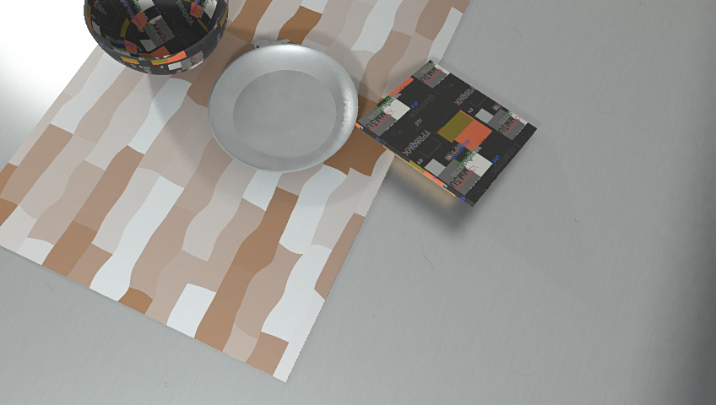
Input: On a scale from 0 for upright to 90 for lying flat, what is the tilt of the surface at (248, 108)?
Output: 90 degrees
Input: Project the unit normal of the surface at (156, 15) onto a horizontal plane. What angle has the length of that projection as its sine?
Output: 48 degrees
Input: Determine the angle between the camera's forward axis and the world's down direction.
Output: 23 degrees
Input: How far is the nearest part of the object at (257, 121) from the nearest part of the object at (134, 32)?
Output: 2 cm
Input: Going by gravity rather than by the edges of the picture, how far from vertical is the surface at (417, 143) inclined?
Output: 73 degrees
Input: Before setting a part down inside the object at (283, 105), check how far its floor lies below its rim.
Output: 2 cm
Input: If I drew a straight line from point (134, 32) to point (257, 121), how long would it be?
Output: 19 cm
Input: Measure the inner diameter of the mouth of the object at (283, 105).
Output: 17 cm
